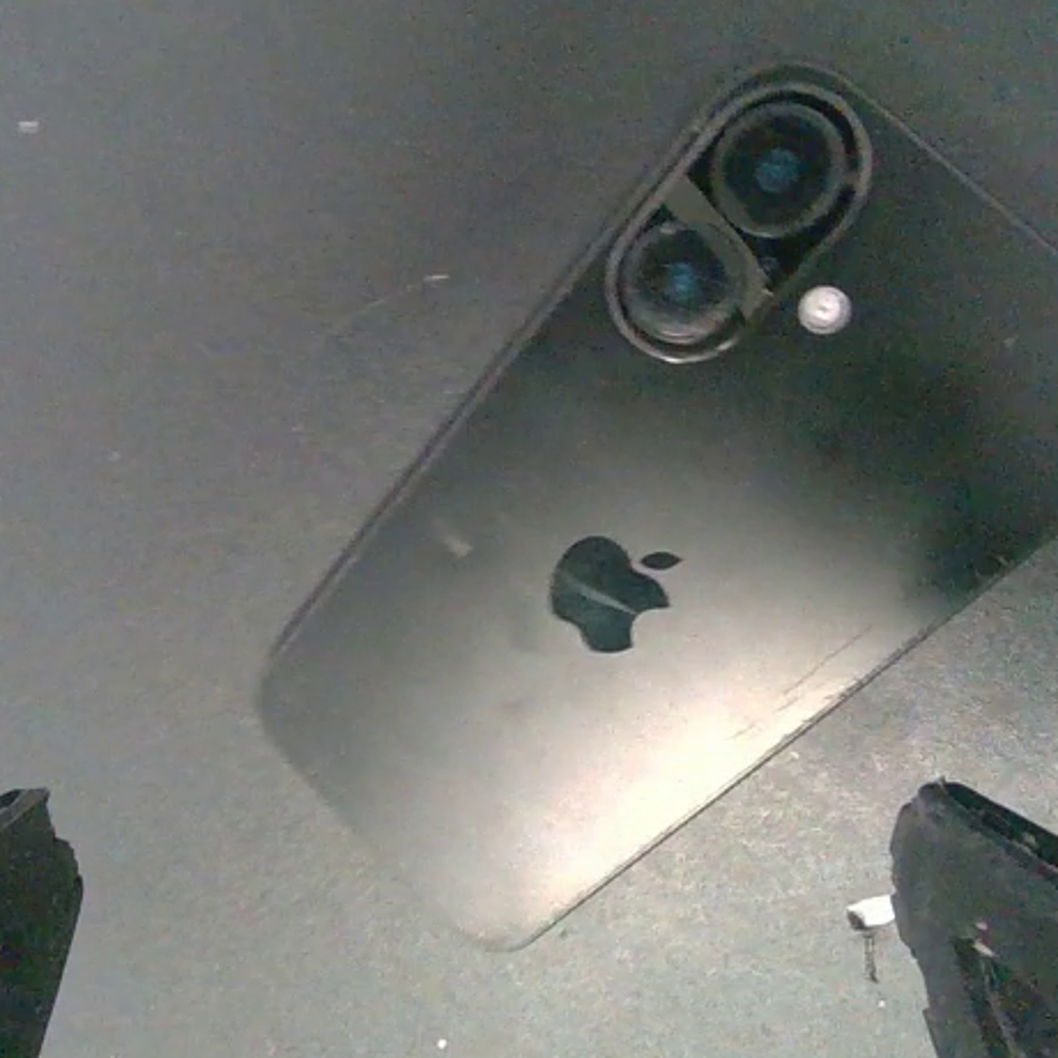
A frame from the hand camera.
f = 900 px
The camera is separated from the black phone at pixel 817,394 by 12.7 centimetres.
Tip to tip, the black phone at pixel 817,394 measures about 14.9 centimetres.
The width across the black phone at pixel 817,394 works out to 7.4 centimetres.
